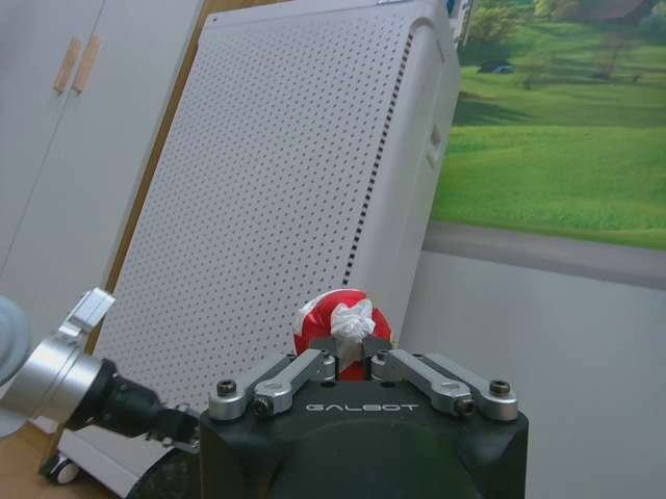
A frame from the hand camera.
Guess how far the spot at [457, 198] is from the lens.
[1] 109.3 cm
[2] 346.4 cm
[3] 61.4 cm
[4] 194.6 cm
1
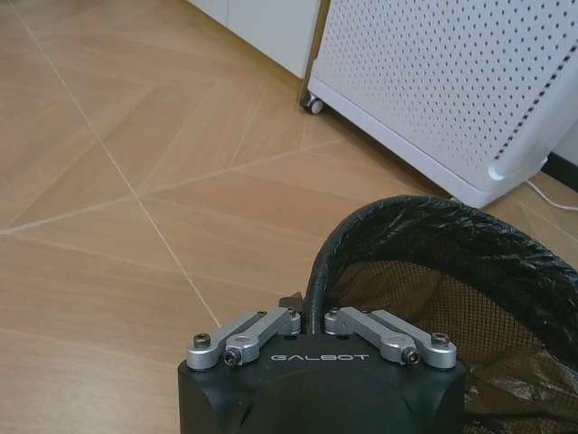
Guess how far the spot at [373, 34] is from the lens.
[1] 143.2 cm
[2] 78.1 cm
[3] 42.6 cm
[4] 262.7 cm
2
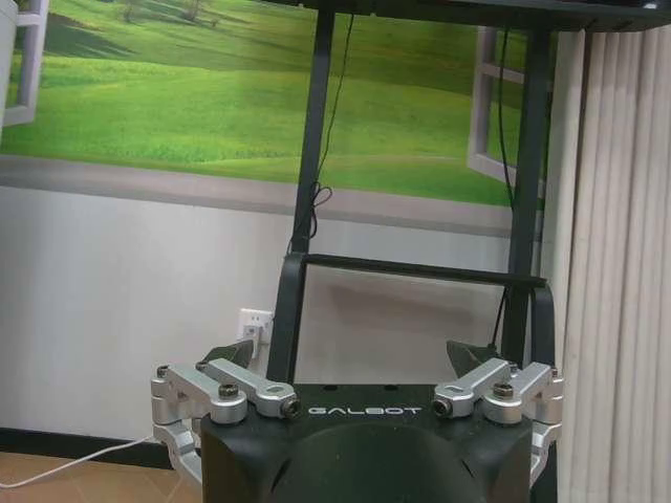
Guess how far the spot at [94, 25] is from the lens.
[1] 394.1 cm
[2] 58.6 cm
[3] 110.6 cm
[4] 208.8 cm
3
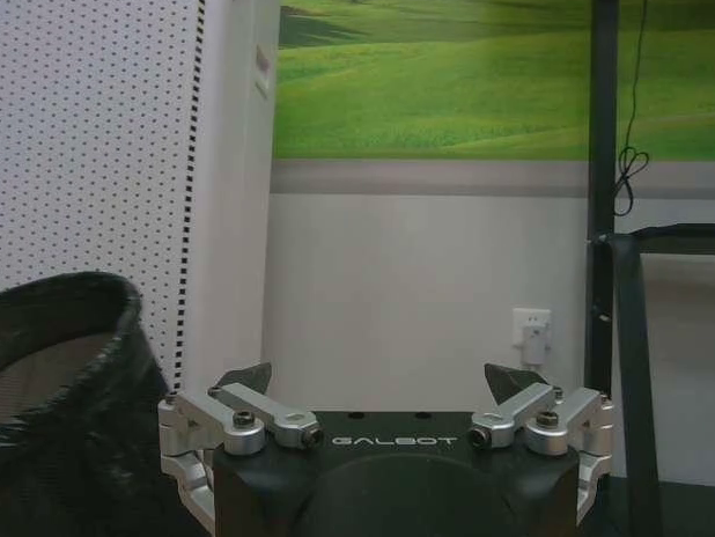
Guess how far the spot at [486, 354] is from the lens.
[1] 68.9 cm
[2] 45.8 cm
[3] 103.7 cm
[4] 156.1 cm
3
